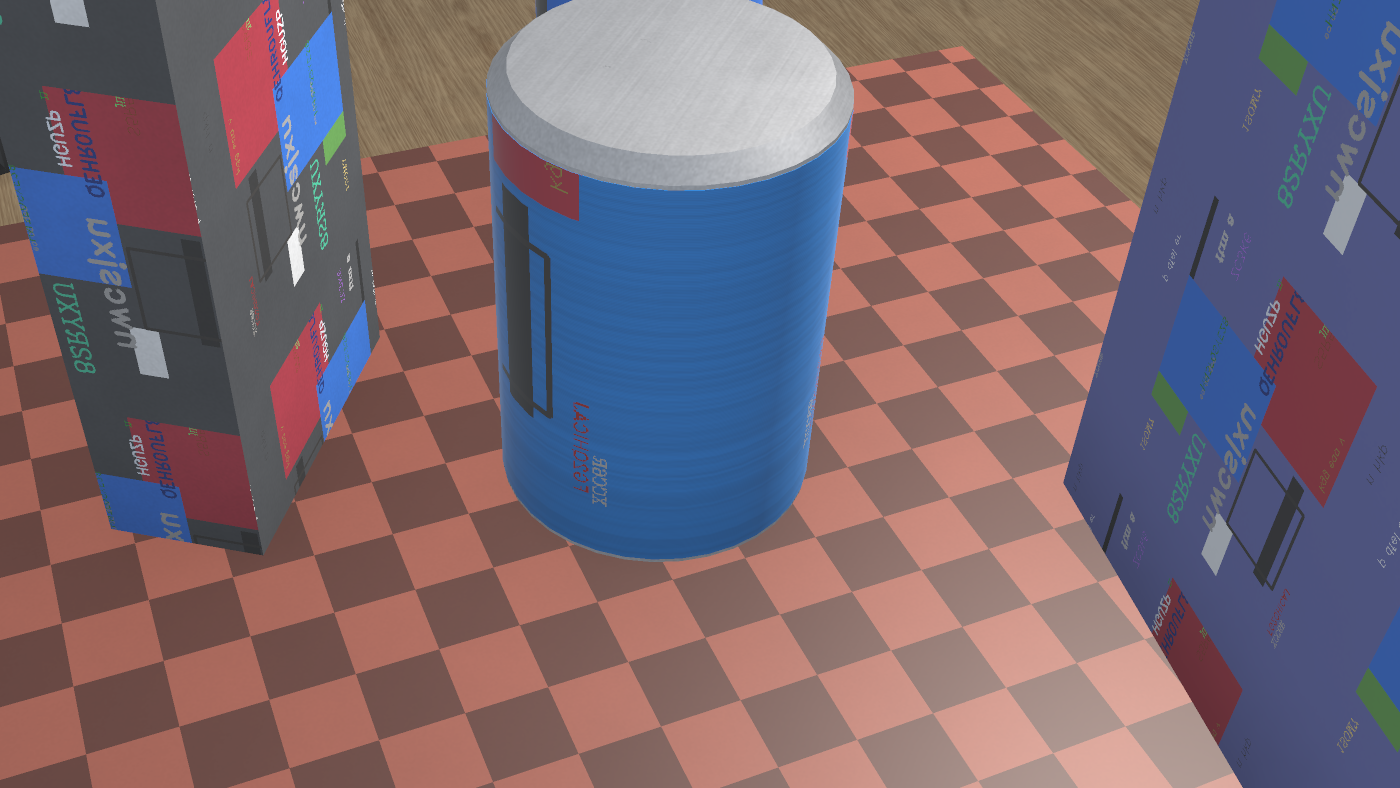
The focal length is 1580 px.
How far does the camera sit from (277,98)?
0.325 meters

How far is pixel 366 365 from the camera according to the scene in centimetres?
41.0

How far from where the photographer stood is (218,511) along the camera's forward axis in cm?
35.1

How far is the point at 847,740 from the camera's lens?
0.329 meters

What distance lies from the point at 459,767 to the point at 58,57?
0.508ft

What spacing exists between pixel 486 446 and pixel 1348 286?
20.5 centimetres

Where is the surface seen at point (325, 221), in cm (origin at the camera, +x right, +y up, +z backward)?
(-8.6, 4.0, -36.4)

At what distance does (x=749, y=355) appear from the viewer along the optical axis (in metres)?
0.324

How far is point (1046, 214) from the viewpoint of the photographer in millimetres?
478

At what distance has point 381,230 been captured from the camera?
455 millimetres

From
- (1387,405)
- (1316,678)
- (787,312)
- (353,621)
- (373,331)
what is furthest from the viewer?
(373,331)

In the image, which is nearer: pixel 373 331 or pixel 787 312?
pixel 787 312

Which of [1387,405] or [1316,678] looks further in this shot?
[1316,678]

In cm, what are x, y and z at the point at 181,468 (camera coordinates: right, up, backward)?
(-11.3, -1.6, -34.4)

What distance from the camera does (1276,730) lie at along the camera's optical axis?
309 millimetres

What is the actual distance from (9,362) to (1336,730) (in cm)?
32.2
